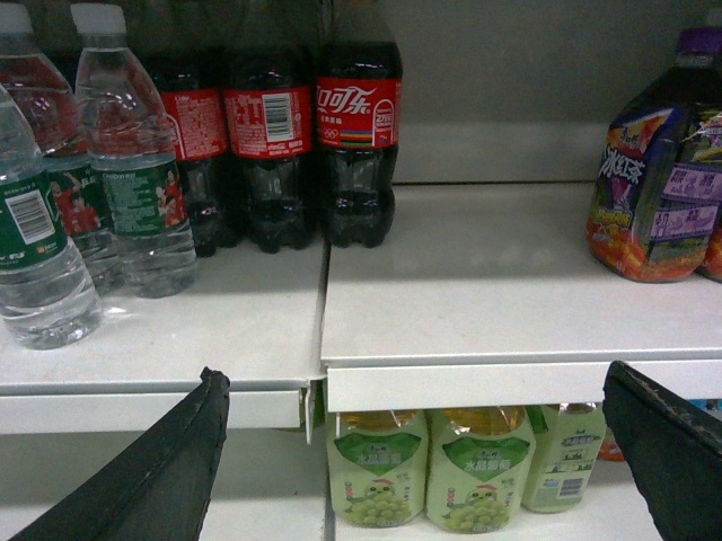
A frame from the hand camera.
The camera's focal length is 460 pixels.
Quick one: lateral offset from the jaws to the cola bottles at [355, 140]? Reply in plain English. Should be 1.0 inches to the left.
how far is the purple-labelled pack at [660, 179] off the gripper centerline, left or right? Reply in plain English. Around 8.4 inches to the right.
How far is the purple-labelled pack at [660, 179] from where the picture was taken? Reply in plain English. Maybe 13.9 inches.
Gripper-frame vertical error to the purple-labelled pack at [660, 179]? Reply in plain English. The gripper should go 1.5 inches down.
